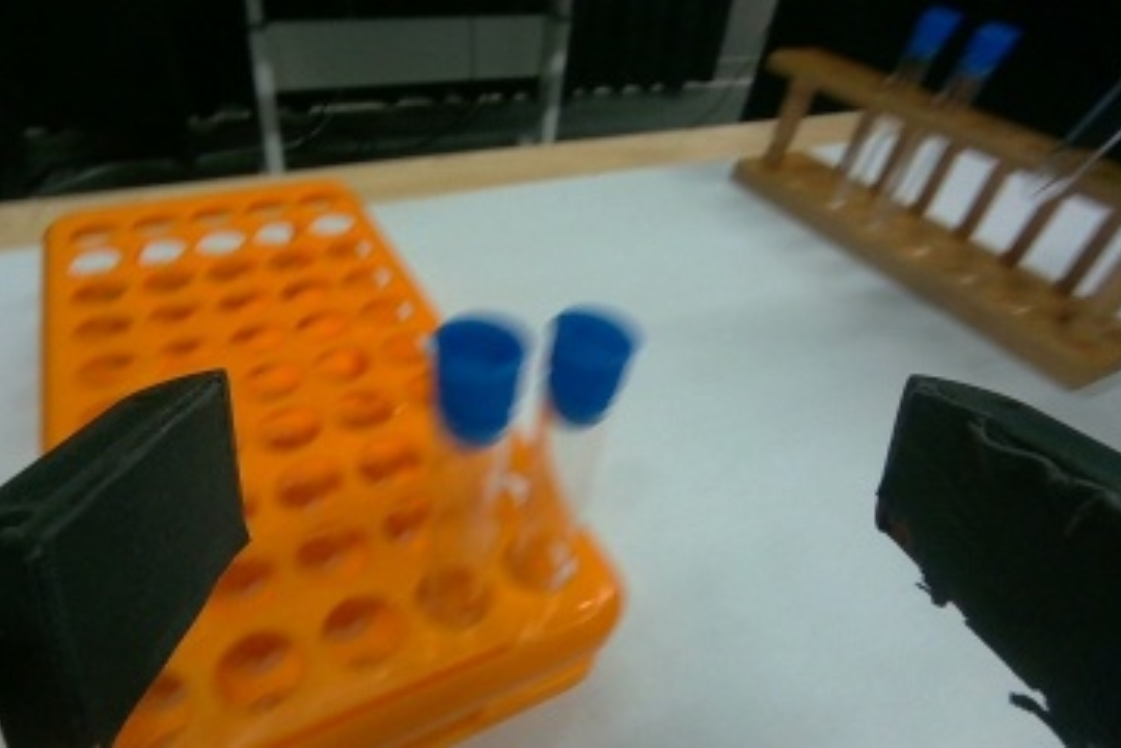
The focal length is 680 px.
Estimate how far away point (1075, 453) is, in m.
0.068
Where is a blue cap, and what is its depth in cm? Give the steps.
Location: (593, 347)
Edge pixels: (581, 425), (598, 311)
Apparent size = √((598 − 581)² + (425 − 311)²) = 115 px
Physical size ≈ 2.2 cm
Distance = focal length × physical size ÷ apparent size = 680 × 2.2 ÷ 115 = 13.0 cm
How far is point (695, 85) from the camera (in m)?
2.657
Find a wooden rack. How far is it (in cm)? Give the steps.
Location: (1050, 322)
Edge pixels: (923, 295), (993, 118)
Apparent size = √((993 − 923)² + (295 − 118)²) = 190 px
Physical size ≈ 9.4 cm
Distance = focal length × physical size ÷ apparent size = 680 × 9.4 ÷ 190 = 33.6 cm
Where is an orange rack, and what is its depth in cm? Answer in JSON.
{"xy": [250, 285], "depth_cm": 24.8}
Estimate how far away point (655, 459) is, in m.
0.264
